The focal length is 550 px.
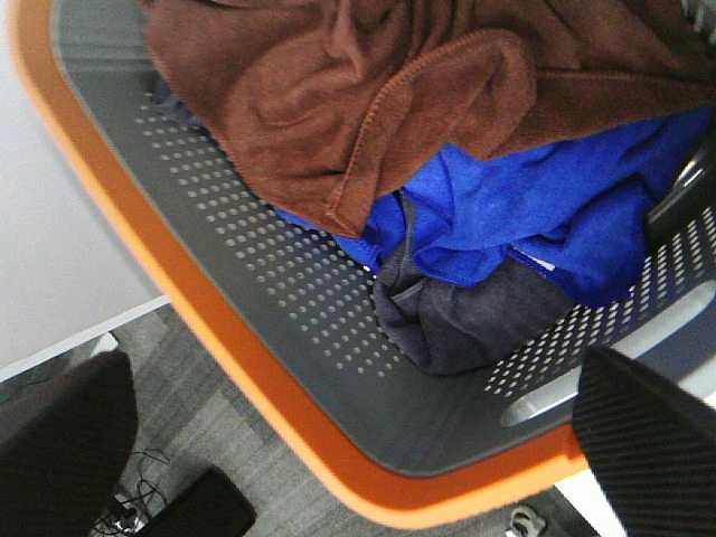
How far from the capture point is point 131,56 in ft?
1.287

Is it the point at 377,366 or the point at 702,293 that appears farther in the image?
the point at 377,366

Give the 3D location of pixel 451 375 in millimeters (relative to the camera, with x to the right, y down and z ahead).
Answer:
(62, 86, 361)

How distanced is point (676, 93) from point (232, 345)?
0.257 m

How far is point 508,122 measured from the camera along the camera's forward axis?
0.946 feet

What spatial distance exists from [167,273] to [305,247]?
110 millimetres

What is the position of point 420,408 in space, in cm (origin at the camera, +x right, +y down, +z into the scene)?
(3.8, 9.7, 32.7)

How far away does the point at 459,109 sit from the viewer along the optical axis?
29.7 centimetres

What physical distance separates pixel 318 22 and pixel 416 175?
4.56 inches

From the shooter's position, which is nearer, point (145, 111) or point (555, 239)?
point (555, 239)

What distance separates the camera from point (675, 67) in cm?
27.5

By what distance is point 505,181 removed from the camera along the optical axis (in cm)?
31.8

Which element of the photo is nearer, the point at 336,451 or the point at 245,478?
the point at 336,451

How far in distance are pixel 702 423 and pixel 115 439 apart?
0.345 feet

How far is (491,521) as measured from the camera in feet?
4.083

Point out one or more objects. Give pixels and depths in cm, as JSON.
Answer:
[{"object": "towel", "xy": [337, 101], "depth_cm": 34.4}, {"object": "dark grey cloth", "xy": [470, 319], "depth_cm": 35.1}, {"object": "blue cloth", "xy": [537, 214], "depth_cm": 30.4}]

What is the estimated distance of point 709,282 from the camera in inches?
9.12

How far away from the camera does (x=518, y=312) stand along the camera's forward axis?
1.117 ft
